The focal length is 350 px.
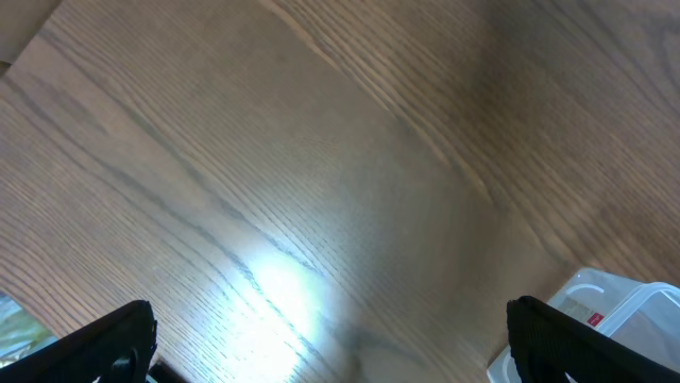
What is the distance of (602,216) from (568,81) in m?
0.15

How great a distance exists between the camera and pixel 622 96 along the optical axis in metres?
0.37

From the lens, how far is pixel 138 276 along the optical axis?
39.7 cm

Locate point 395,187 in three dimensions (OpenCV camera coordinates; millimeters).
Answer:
(59, -4, 381)

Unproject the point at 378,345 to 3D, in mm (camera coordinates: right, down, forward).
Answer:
(41, 173, 387)

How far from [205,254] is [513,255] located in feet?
1.13

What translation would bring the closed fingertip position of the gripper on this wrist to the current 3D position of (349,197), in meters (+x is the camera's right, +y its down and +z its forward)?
(0.008, -0.028, 0.288)

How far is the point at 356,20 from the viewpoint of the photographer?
37.7cm

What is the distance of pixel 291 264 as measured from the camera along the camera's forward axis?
0.39 meters

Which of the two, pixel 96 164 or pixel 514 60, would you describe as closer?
pixel 514 60

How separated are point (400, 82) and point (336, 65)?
0.238 feet

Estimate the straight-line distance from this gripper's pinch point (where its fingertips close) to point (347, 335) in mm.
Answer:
320

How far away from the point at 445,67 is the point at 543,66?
0.10 metres

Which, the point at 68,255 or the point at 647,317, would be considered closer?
the point at 647,317

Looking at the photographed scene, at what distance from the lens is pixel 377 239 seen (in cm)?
38.3

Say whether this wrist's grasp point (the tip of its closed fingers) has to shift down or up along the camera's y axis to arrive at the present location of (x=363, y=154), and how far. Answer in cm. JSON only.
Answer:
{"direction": "up", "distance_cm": 7.4}

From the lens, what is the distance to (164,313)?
1.304 ft

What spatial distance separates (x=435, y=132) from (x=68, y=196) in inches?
16.81

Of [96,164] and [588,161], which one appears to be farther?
[96,164]

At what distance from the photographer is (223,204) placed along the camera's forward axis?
390 millimetres

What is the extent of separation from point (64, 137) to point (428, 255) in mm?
439

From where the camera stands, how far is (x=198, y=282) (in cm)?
39.4

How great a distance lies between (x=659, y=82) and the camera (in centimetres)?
36.5

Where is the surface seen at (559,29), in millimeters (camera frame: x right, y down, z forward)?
(234, -175, 368)

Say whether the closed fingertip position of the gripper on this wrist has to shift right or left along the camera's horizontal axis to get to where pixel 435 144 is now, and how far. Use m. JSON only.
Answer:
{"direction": "right", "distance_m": 0.102}
